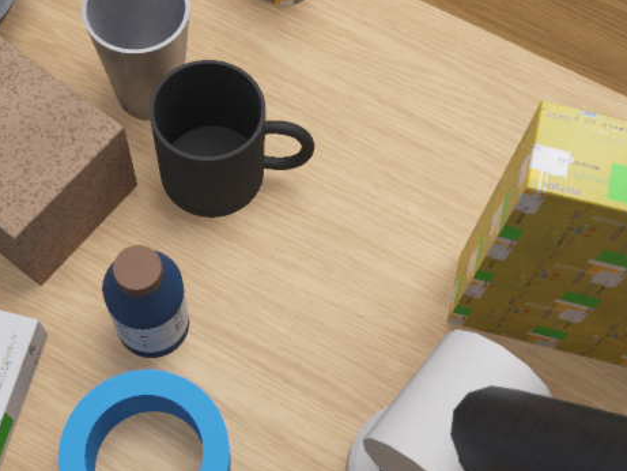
In this image, the depth of the mug at (215, 125) is roughly seven hundred sixty-eight millimetres.
From pixel (214, 36) to the mug at (215, 125) it is eighty-eight millimetres.
Looking through the camera, pixel (60, 112) is about six hundred sixty-seven millimetres away.
Pixel (305, 149) sits seven hundred five millimetres from the camera.
The depth at pixel (214, 36) is eight hundred seven millimetres.
